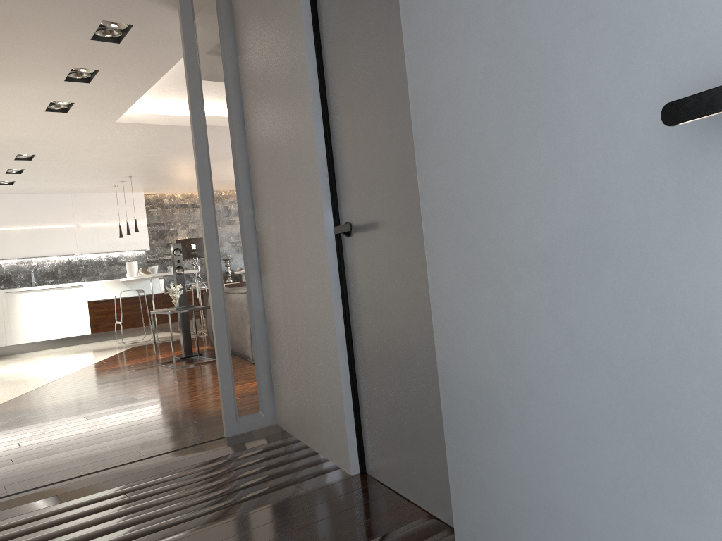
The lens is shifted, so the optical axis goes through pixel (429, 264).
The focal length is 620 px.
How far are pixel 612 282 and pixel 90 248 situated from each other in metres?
11.3

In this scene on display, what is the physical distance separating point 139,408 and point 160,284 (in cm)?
725

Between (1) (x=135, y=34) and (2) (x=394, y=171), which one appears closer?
(2) (x=394, y=171)

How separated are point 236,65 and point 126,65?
71.7 inches

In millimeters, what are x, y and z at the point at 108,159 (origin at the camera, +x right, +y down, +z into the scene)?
(-4111, -1347, 7963)

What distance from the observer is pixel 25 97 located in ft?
17.0

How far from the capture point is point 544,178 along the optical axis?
1010mm

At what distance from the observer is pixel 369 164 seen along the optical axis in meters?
2.15

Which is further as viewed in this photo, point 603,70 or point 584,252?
point 584,252

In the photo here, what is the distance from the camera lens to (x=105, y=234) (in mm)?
10608

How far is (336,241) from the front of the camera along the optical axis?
2.44m

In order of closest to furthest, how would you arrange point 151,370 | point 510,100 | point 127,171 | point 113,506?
point 510,100 → point 113,506 → point 151,370 → point 127,171

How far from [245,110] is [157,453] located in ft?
5.98

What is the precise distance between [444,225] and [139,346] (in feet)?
27.9

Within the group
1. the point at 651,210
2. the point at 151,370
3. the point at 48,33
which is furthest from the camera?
the point at 151,370

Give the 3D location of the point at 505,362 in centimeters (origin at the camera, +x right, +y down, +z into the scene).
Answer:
(14, 18, 115)

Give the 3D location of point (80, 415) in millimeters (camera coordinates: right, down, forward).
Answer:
(-2374, 1029, 4223)

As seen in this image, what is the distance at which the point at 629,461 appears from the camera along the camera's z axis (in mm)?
908

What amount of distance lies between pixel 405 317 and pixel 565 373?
3.46 ft

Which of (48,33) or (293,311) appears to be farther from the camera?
(48,33)

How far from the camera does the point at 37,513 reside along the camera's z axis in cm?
238

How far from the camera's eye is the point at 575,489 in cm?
102

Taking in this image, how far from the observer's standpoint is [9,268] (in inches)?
393
